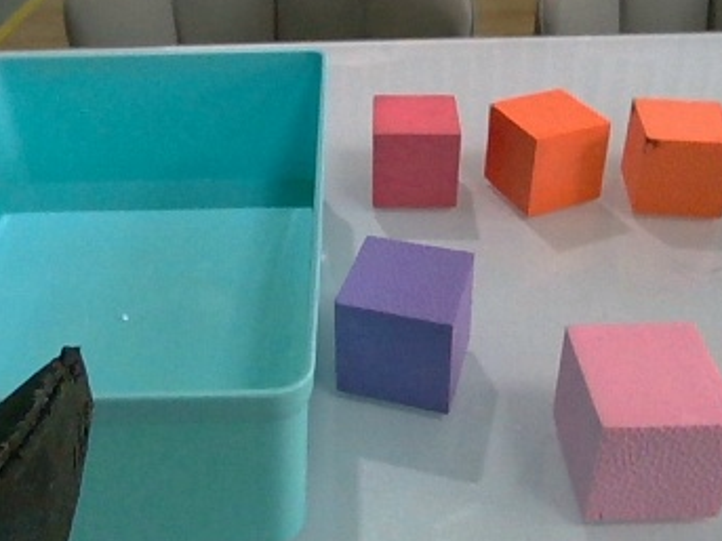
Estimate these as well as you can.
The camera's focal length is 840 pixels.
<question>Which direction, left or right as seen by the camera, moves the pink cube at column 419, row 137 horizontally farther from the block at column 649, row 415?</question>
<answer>left</answer>
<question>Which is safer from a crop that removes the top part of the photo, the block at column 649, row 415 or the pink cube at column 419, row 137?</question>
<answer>the block</answer>
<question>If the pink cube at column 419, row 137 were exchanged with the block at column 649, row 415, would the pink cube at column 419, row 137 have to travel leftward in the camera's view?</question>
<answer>no</answer>
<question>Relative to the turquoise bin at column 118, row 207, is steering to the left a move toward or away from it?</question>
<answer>toward</answer>
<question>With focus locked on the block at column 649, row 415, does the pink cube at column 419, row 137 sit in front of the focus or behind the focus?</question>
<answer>behind the focus</answer>
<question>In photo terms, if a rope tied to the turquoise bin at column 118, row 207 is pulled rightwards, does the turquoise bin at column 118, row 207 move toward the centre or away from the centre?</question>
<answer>toward the centre</answer>
